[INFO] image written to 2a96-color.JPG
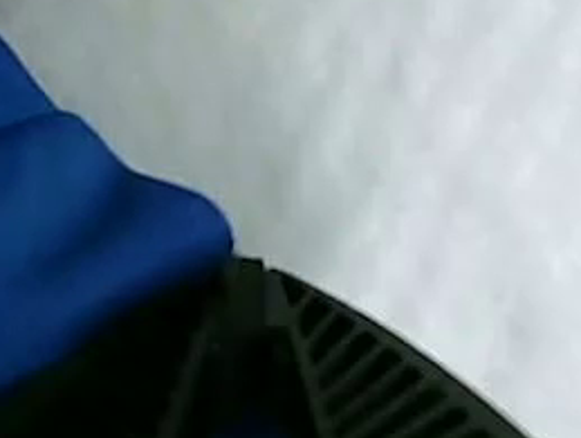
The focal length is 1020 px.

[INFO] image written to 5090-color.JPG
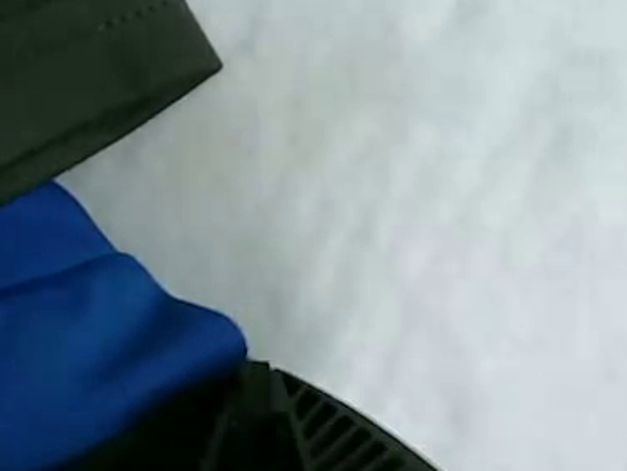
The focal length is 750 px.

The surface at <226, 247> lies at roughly 126 mm from the camera.
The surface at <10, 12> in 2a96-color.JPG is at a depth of 123 mm.
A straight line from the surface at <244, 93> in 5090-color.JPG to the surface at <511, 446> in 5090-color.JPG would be 76 mm long.
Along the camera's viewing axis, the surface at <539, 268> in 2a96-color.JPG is 130 mm out.
